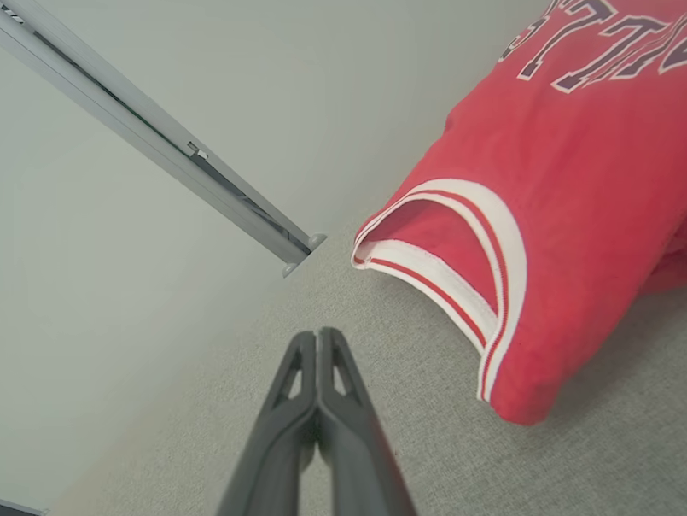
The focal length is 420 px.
Euclidean distance the spot at pixel (555, 150) to the spot at pixel (434, 246) (m) = 0.074
which nearer the spot at pixel (130, 85) or the spot at pixel (674, 84) = spot at pixel (674, 84)
line length the spot at pixel (574, 65) to the spot at pixel (482, 474) (m) = 0.208
distance from camera to the spot at pixel (482, 474) (m) = 0.191
the spot at pixel (434, 246) z distance from camera (m) = 0.245
